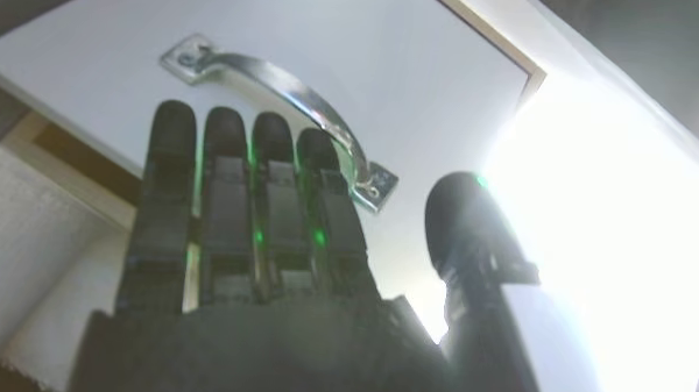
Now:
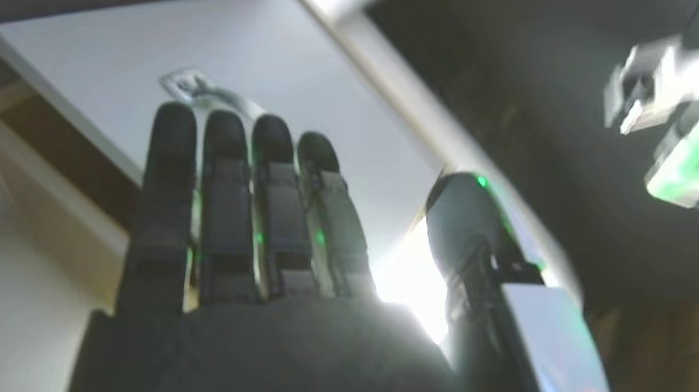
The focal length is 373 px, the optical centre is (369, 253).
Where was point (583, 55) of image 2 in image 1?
out of view
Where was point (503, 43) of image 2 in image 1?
out of view
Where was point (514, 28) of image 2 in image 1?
out of view
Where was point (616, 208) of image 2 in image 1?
out of view
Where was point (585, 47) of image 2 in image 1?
out of view
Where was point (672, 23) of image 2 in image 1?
out of view
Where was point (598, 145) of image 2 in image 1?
out of view
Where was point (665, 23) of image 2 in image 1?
out of view
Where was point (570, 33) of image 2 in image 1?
out of view
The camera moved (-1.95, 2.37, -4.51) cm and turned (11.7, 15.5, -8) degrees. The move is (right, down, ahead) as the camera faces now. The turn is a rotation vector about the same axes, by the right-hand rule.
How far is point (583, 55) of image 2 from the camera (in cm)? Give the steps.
In image 1: out of view, so can't triangulate
Depth ~ 70.2 cm
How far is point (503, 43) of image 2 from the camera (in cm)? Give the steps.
In image 1: out of view, so can't triangulate
Depth ~ 74.6 cm
